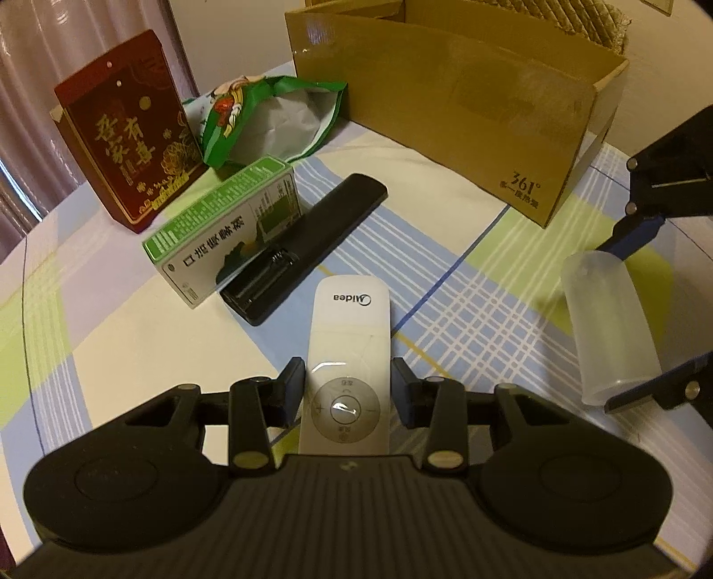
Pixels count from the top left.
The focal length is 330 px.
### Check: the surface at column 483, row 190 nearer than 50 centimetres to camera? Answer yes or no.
yes

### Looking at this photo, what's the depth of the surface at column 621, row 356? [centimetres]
approximately 9.3 centimetres

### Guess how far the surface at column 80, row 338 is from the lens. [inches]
approximately 8.2 inches

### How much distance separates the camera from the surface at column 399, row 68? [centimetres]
approximately 23.0 centimetres

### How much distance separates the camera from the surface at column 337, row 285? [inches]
approximately 7.0 inches

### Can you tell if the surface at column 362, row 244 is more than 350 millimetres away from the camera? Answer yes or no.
no

